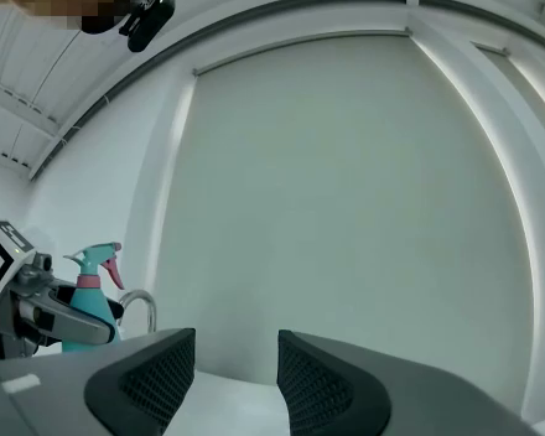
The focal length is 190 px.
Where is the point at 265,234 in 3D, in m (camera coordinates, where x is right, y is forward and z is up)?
(-0.022, 0.620, -0.055)

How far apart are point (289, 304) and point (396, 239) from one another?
38.1 cm

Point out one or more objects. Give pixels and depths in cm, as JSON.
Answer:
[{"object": "spray bottle", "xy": [94, 281], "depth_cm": 15.6}]

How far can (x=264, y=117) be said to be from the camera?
827 millimetres

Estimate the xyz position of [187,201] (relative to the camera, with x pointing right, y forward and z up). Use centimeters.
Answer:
(-36.0, 75.1, 7.9)

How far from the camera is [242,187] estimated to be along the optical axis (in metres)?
0.710

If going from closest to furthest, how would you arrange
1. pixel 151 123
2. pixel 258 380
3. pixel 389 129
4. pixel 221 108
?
1. pixel 258 380
2. pixel 389 129
3. pixel 151 123
4. pixel 221 108

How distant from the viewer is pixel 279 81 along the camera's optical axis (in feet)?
2.989

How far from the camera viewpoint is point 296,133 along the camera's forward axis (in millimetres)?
752

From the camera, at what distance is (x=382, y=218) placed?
22.27 inches

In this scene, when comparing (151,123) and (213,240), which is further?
(151,123)

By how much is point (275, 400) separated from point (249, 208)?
57.1cm

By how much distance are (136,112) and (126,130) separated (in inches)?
6.22

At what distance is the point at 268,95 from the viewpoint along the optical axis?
0.881m

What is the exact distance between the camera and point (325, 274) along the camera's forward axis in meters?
0.538

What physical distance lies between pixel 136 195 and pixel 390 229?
0.922 meters

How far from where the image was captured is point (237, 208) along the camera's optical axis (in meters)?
0.680

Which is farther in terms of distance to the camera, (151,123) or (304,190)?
(151,123)
